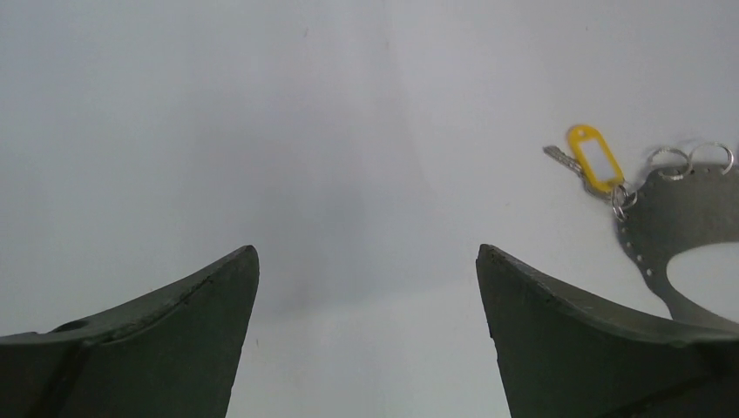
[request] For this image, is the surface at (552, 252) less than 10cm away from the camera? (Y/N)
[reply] N.
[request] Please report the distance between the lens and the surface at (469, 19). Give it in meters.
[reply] 0.287
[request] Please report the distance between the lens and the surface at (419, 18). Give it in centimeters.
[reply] 28.9
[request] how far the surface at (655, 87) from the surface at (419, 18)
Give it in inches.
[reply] 7.0
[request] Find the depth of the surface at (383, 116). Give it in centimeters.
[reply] 26.6
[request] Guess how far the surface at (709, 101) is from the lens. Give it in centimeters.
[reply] 26.2
